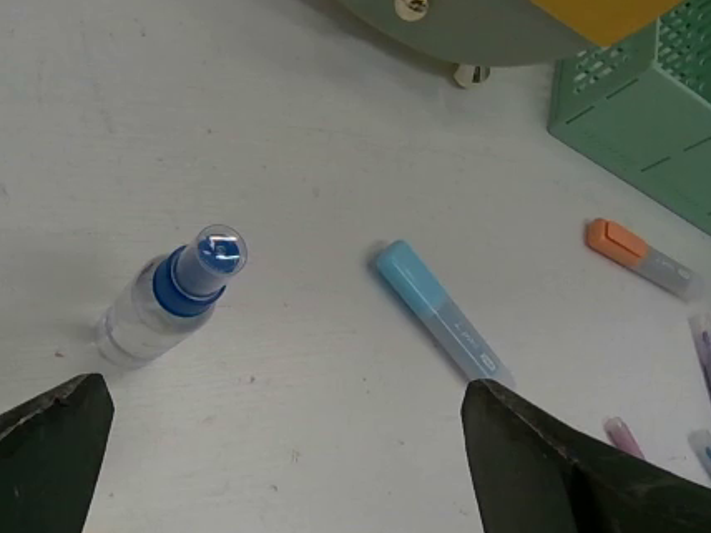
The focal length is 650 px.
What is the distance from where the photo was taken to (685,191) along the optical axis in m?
0.537

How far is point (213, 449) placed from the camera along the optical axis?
1.010 ft

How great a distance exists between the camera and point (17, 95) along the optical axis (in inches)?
12.24

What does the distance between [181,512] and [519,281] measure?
0.267m

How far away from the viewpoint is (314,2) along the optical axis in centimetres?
42.6

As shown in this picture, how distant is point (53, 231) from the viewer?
30.1cm

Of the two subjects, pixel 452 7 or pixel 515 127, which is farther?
pixel 515 127

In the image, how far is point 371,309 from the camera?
0.379 meters

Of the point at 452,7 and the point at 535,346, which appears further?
the point at 535,346

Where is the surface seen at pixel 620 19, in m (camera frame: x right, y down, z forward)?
(0.146, -0.136, 0.381)

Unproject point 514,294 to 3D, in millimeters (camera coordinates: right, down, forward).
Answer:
(105, 20, 441)

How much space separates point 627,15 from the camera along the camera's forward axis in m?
0.380

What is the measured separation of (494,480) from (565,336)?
349 mm

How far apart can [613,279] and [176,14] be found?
35.3 centimetres

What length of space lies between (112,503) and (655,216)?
0.467 m

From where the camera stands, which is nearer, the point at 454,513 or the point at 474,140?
the point at 454,513

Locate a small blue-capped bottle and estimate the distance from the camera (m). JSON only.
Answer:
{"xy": [173, 299], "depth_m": 0.218}

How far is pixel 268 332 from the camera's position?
0.341m
